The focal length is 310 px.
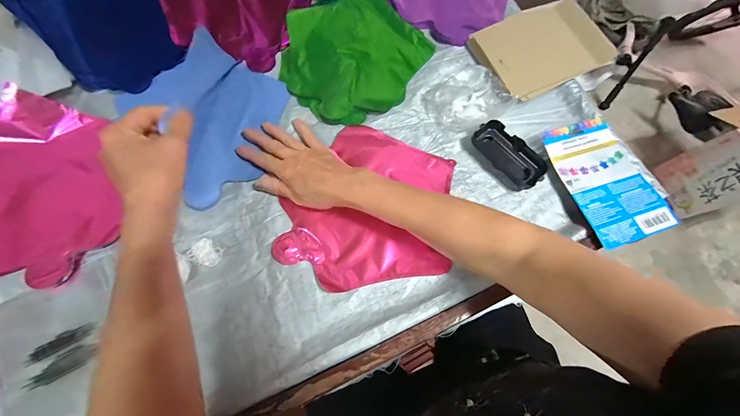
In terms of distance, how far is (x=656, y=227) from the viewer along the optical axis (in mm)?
411

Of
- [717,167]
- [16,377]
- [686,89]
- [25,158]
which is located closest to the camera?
[16,377]

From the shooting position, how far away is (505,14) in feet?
1.806

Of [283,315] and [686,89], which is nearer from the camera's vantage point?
[283,315]

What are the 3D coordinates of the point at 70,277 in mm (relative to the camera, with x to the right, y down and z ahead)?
(-354, 82, 370)

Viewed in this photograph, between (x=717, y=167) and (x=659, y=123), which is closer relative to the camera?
(x=717, y=167)

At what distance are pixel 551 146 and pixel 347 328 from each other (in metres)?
0.380

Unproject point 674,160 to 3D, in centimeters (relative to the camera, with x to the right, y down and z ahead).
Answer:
(112.5, -17.5, 115.5)

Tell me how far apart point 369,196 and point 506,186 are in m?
0.215

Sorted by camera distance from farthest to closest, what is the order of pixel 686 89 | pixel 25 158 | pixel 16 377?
pixel 686 89, pixel 25 158, pixel 16 377

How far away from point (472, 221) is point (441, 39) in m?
0.359

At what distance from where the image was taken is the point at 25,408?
0.330 m

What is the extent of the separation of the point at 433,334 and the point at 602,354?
0.166m

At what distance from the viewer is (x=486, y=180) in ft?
1.489

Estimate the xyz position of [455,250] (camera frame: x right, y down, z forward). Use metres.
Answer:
(0.095, 0.047, 0.349)

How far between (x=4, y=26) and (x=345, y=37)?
502 millimetres

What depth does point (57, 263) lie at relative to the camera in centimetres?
37.8

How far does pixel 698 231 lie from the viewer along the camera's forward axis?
123.5 centimetres

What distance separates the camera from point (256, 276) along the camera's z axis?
393mm

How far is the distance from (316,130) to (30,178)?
378 mm

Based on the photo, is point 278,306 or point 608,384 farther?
point 278,306

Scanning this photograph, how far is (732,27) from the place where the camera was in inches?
53.85

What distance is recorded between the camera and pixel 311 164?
402mm
